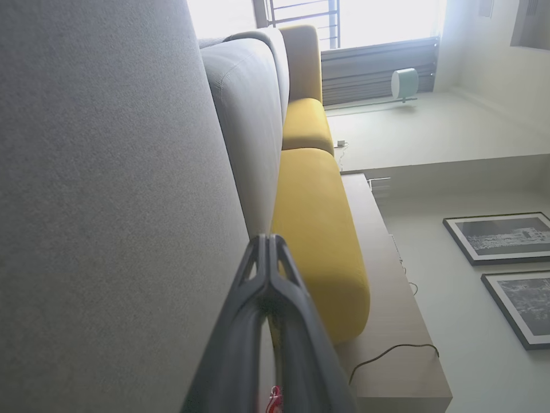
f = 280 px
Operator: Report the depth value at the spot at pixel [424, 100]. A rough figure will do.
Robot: ~327 centimetres.
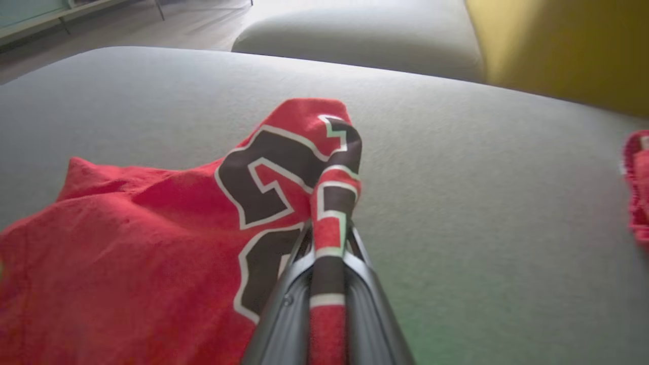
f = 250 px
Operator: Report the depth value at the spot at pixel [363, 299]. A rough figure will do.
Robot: ~6 centimetres.
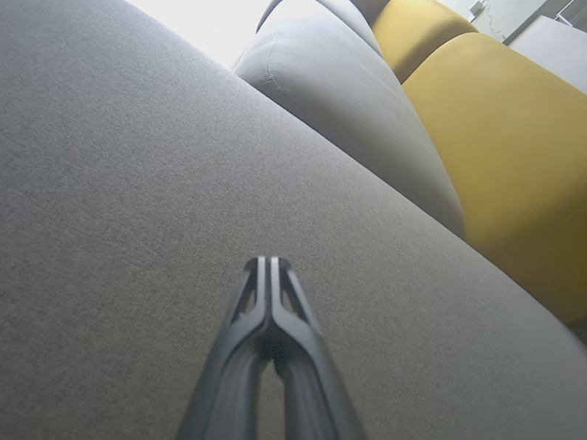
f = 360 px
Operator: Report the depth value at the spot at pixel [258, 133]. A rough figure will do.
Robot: ~34 centimetres.
